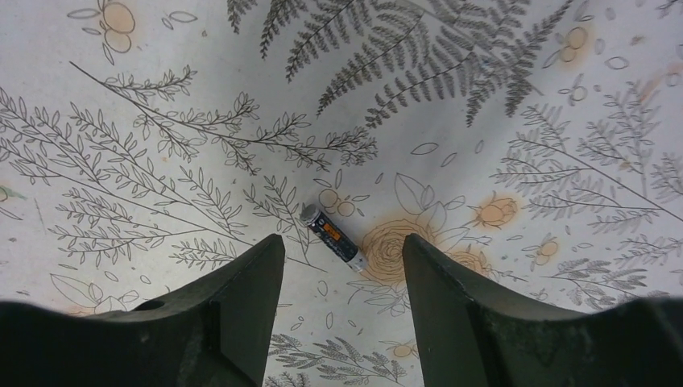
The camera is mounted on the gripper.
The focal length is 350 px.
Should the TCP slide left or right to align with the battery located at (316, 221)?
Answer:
left
